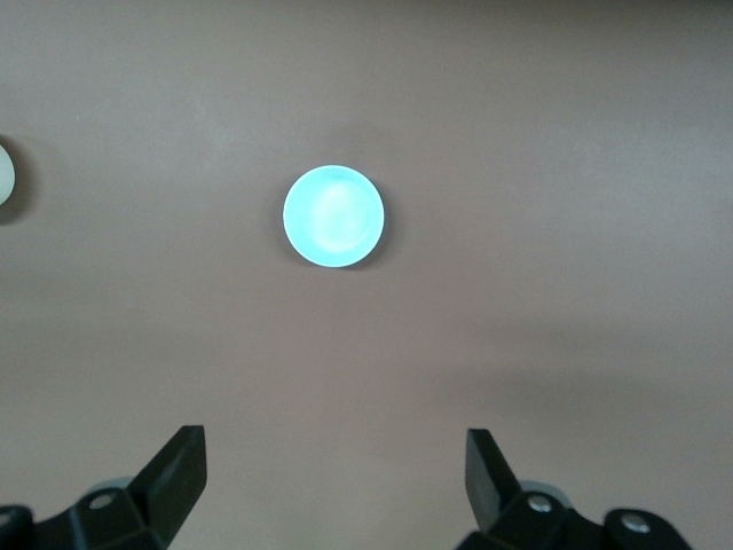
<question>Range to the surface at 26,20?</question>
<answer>0.550 meters.</answer>
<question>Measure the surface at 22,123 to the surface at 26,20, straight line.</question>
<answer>0.125 meters.</answer>
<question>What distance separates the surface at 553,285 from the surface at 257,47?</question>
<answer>0.478 meters.</answer>
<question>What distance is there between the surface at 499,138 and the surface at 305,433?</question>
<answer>0.470 meters.</answer>
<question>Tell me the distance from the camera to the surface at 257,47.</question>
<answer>0.542 meters.</answer>
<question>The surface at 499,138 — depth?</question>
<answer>0.546 meters.</answer>
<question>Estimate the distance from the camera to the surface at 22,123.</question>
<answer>0.570 meters.</answer>
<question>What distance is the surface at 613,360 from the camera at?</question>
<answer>0.582 meters.</answer>
